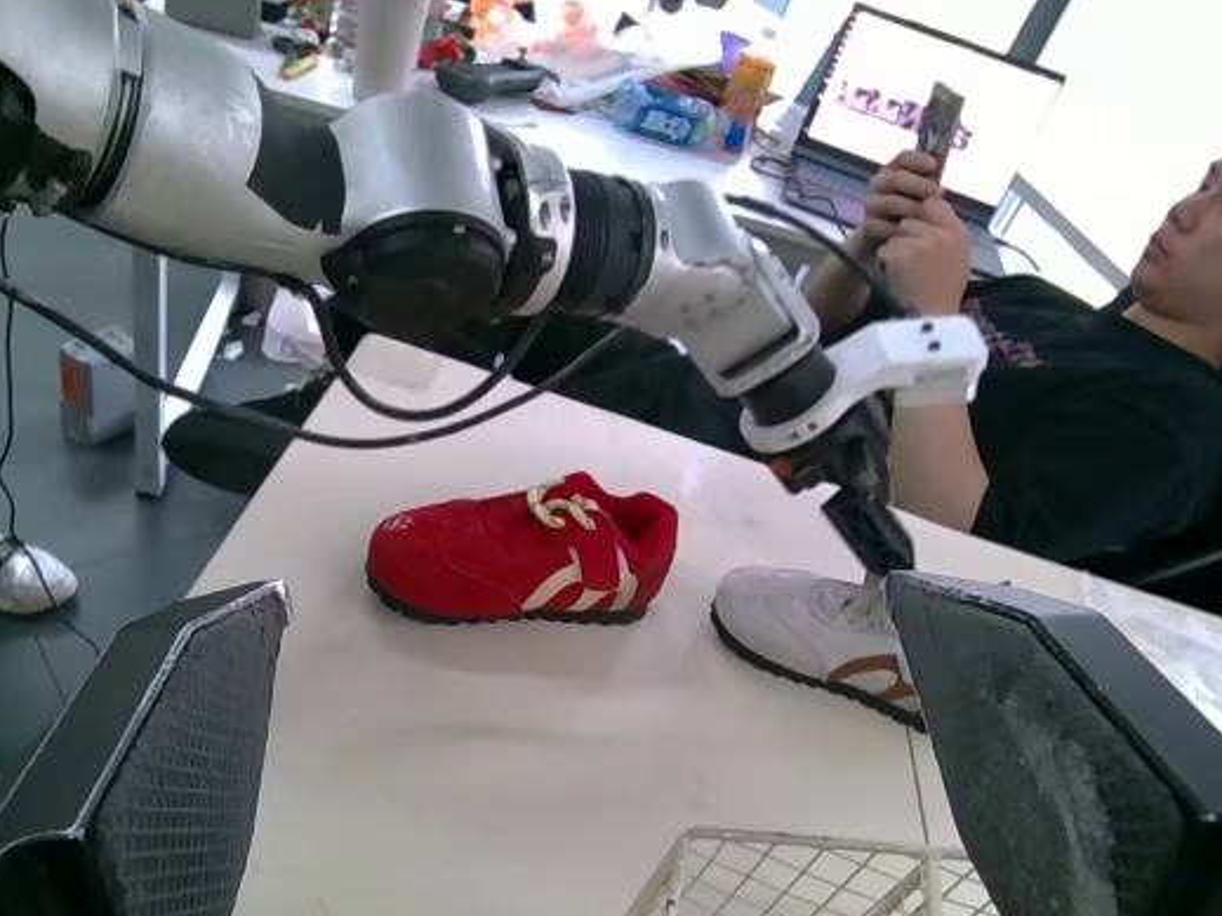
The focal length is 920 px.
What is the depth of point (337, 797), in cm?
39.6
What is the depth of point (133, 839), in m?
0.07
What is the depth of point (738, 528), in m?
0.61
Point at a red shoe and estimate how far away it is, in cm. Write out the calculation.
Position in the image: (556, 552)
Edges: (370, 548), (674, 548)
Size in the image = 674 - 370 = 304 px
Actual size: about 16.2 cm
Distance = focal length * actual size / size in the image = 920 * 16.2 / 304 = 49.0 cm
